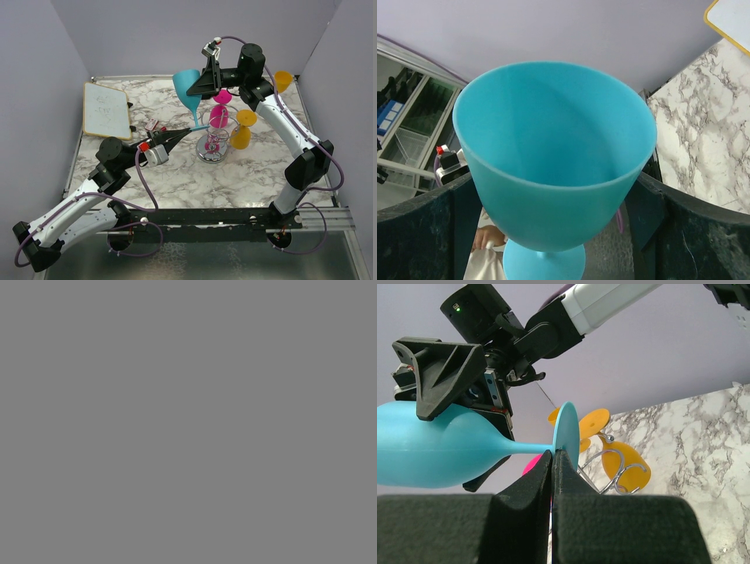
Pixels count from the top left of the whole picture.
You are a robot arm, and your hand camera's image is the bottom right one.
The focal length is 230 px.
**Question:** How far are point (598, 445) and the bowl at (432, 453) from each other? (Unit: cm) Digits only.
**Answer:** 67.3

**Question:** Depth to point (569, 300), please. (Unit: cm) Digits only.
**Answer:** 26.6

**Question:** What's the depth of the bowl at (432, 453) in this frame? (Unit: cm) Digits only.
**Answer:** 16.9

**Question:** Looking at this photo, what's the depth of point (725, 321)? (Unit: cm) Digits only.
**Answer:** 59.2

**Question:** Say whether point (647, 342) is located less than 40 centimetres from the camera that shot this. Reply YES or NO.
**Answer:** NO

